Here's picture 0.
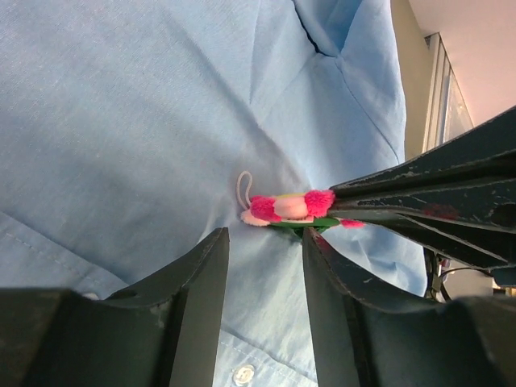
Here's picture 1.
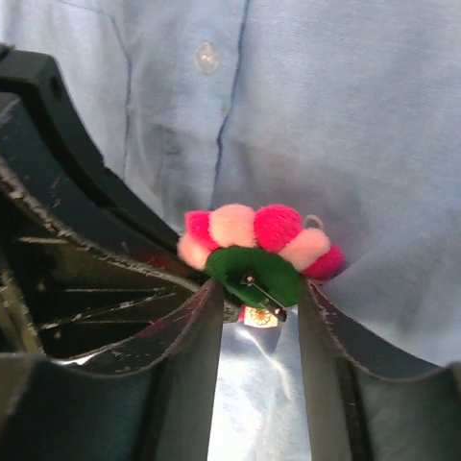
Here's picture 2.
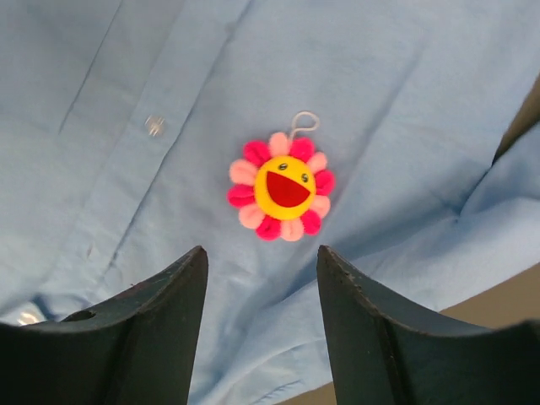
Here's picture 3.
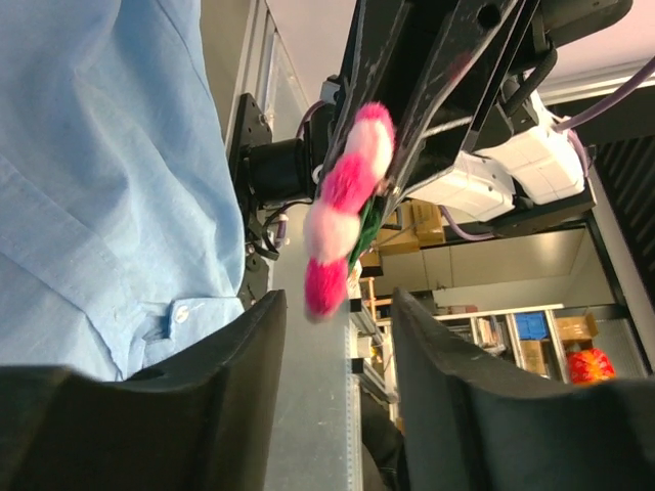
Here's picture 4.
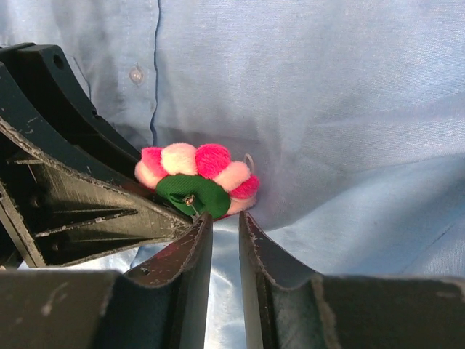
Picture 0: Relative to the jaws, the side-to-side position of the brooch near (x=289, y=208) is 12 mm right.
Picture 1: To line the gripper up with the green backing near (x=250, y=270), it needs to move 3 mm left.
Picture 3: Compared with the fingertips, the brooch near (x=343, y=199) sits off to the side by 2 mm right.
